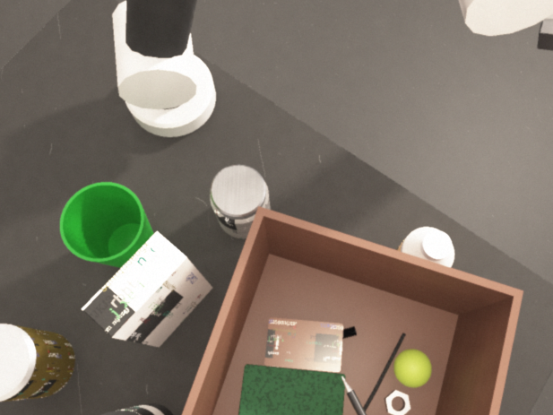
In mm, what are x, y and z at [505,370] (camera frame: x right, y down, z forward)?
(203, 145, 461)

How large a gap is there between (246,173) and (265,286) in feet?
0.482

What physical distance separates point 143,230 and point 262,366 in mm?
200

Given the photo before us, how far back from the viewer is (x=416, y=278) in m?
0.538

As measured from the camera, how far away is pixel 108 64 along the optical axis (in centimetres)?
75.5

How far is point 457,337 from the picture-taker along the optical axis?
0.614m

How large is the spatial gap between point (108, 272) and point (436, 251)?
0.393 meters

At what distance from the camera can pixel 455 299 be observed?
0.569m

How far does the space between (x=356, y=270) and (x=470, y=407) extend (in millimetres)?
181

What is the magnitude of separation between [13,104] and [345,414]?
0.586 meters

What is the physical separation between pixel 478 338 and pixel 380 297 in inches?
5.39

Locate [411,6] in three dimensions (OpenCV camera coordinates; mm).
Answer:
(441, -654, 1722)

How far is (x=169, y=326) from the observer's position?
0.614 metres

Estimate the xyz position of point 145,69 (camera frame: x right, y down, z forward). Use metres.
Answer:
(-0.139, -0.147, 0.581)

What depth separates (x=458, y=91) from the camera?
5.339 feet

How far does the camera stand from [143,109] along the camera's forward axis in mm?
694

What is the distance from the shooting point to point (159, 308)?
1.734ft

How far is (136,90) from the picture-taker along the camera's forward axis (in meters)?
0.615
